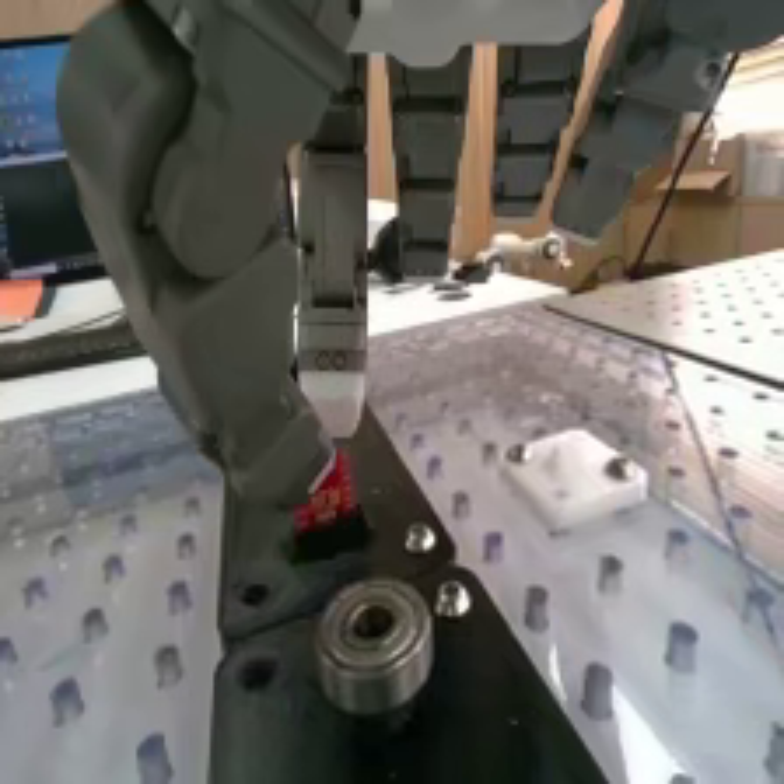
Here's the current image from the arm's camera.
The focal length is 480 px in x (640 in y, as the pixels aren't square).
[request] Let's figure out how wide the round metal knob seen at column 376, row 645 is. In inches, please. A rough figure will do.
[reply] 1
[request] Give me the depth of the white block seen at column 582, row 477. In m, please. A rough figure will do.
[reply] 0.17
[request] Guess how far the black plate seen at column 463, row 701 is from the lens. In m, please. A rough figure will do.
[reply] 0.10
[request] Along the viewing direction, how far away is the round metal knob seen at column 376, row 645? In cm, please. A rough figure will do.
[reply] 9
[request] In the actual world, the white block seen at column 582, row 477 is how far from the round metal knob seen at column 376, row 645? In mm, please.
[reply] 102
